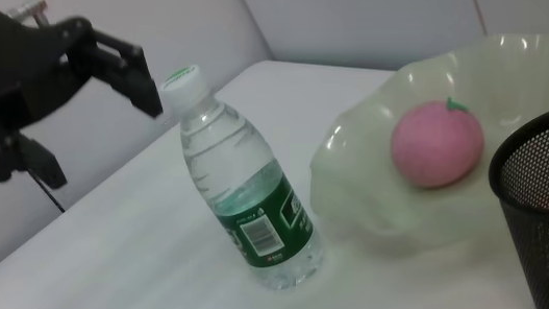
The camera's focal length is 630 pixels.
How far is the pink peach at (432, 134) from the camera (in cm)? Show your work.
Actual size ~ 6.2 cm
Edges: (418, 106), (455, 182)
Size in pixels = sqrt((455 - 418)**2 + (182 - 106)**2) = 85 px
Distance from the camera = focal length * actual size / size in pixels = 630 * 6.2 / 85 = 46.0 cm
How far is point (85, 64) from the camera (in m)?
0.360
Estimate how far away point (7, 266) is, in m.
0.805
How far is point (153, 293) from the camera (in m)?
0.579
